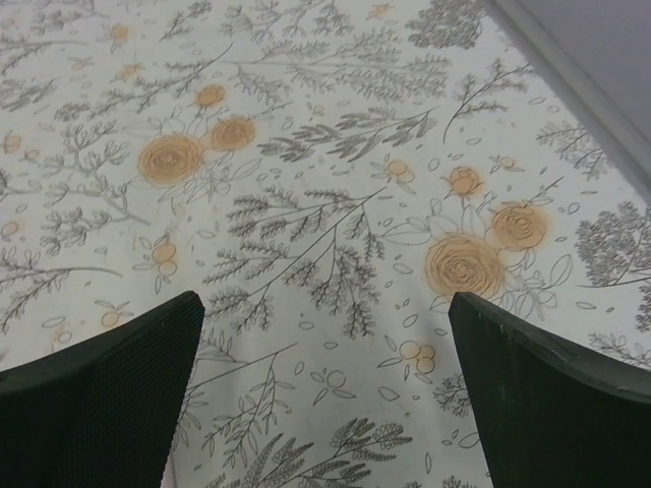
How far is pixel (x=633, y=236) to pixel (x=180, y=375)?
(A) 23 cm
(B) 12 cm
(C) 3 cm
(D) 6 cm

(A) 23 cm

Quick one: pixel (x=465, y=412) nearer the lens than pixel (x=216, y=151)?
(A) No
(B) Yes

(B) Yes

When you look at this photo, can you tell me which of the two, pixel (x=180, y=375) or pixel (x=633, y=236), is positioned farther away from the camera that took it?
(A) pixel (x=180, y=375)
(B) pixel (x=633, y=236)

(B) pixel (x=633, y=236)

distance from camera to pixel (x=187, y=235)?
(A) 11 cm
(B) 3 cm
(C) 5 cm
(D) 24 cm

(D) 24 cm

